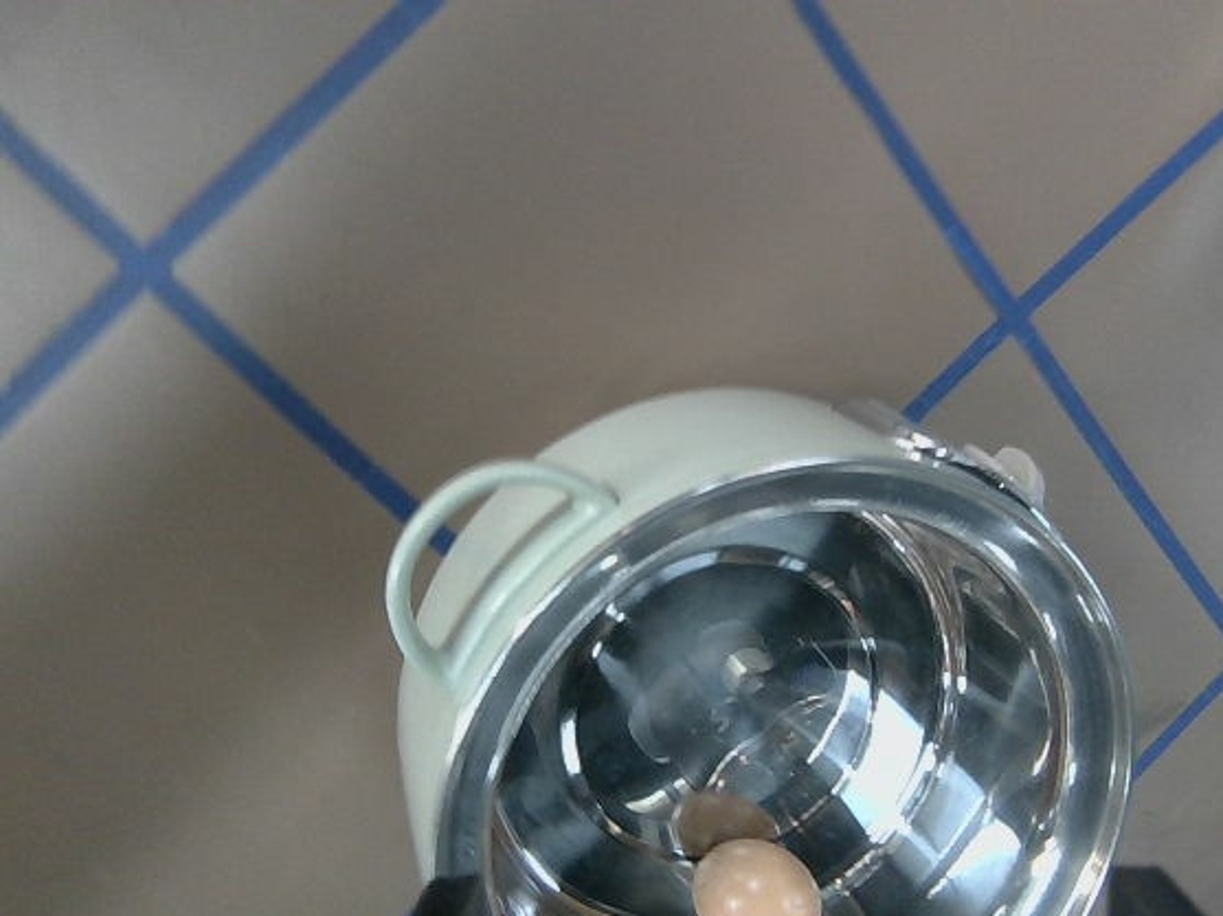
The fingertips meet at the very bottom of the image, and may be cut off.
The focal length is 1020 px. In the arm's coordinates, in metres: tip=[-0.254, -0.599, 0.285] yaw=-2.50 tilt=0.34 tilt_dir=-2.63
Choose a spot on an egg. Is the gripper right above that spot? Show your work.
Egg: at (754, 895)
Where the gripper would land: (517, 574)
Gap right in the picture ≈ 0.068 m
Gap up in the picture ≈ -0.107 m
Picture right, in the arm's axes = (cos(yaw), sin(yaw)) = (cos(-2.50), sin(-2.50)) = (-0.801, -0.598)
Picture up, in the arm's axes = (-sin(yaw), cos(yaw)) = (0.598, -0.801)
Move = gap right · picture right + gap up · picture up = 0.068 · (-0.801, -0.598) + (-0.107) · (0.598, -0.801) = (-0.118, 0.045) m
Target = tip + move = (-0.254, -0.599) + (-0.118, 0.045) = (-0.372, -0.554) m
Distance to move = √((-0.118)² + 0.045²) = 0.126 m
Lined up (within 0.02 m)? 0.126 ≥ 0.02, so no
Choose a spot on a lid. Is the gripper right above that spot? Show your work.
Lid: at (842, 660)
Where the gripper would land: (517, 574)
Gap right in the picture ≈ 0.127 m
Gap up in the picture ≈ -0.037 m
Picture right, in the arm's axes = (cos(yaw), sin(yaw)) = (cos(-2.50), sin(-2.50)) = (-0.801, -0.598)
Picture up, in the arm's axes = (-sin(yaw), cos(yaw)) = (0.598, -0.801)
Move = gap right · picture right + gap up · picture up = 0.127 · (-0.801, -0.598) + (-0.037) · (0.598, -0.801) = (-0.124, -0.046) m
Target = tip + move = (-0.254, -0.599) + (-0.124, -0.046) = (-0.378, -0.645) m
Distance to move = √((-0.124)² + (-0.046)²) = 0.132 m
Lined up (within 0.02 m)? 0.132 ≥ 0.02, so no
